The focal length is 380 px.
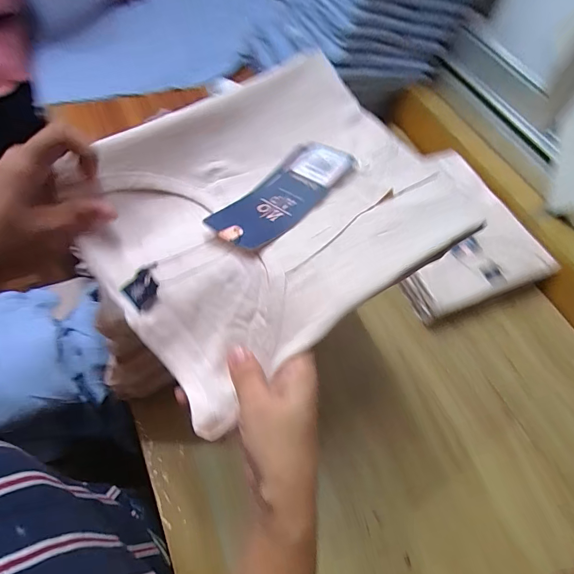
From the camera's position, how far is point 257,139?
31.9cm

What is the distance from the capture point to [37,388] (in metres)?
0.470

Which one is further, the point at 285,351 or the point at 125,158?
the point at 125,158

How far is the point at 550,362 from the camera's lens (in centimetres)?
50.7

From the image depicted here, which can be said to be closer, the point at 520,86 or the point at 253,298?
the point at 253,298

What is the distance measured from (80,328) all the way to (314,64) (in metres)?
0.474

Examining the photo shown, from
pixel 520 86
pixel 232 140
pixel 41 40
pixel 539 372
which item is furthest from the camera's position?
pixel 41 40

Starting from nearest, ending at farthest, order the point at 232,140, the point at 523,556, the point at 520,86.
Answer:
the point at 232,140 < the point at 523,556 < the point at 520,86

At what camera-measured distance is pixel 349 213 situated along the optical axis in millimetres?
282

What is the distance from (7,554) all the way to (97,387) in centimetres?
37.3

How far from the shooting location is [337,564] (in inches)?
14.12

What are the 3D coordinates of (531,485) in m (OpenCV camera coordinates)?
(0.290, 0.238, 0.435)

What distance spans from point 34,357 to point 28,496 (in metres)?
0.315

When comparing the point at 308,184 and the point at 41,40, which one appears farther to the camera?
the point at 41,40

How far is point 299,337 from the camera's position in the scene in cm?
23.7

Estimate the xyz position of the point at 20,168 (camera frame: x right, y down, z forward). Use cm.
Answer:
(-16.4, -7.1, 24.5)

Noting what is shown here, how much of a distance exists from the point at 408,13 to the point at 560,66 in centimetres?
25.8

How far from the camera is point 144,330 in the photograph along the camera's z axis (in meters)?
0.244

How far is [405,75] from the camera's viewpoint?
76.1 centimetres

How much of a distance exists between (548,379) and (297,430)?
45.4 cm

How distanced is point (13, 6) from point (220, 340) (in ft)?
3.233

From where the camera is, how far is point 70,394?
49.0 centimetres

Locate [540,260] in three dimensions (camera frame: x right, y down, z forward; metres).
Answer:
(0.372, -0.036, 0.576)
